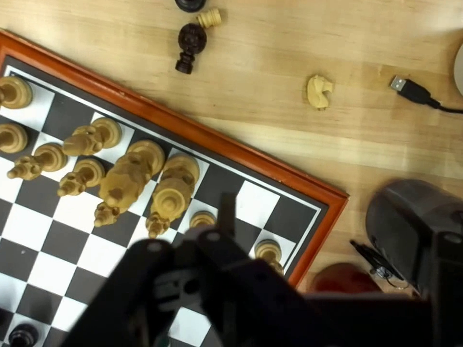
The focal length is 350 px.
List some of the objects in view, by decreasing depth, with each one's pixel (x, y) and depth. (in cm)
- red round object: [347, 278]; 38.0 cm
- light wooden chess piece: [202, 218]; 36.0 cm
- light wooden chess piece: [317, 85]; 35.0 cm
- light wooden chess piece: [86, 173]; 33.0 cm
- light wooden chess piece: [211, 18]; 32.8 cm
- light wooden chess piece: [49, 157]; 32.7 cm
- black chess piece: [192, 38]; 32.3 cm
- light wooden chess piece: [102, 132]; 32.1 cm
- light wooden chess piece: [104, 214]; 30.4 cm
- light wooden chess piece: [172, 195]; 25.4 cm
- light wooden chess piece: [124, 183]; 24.3 cm

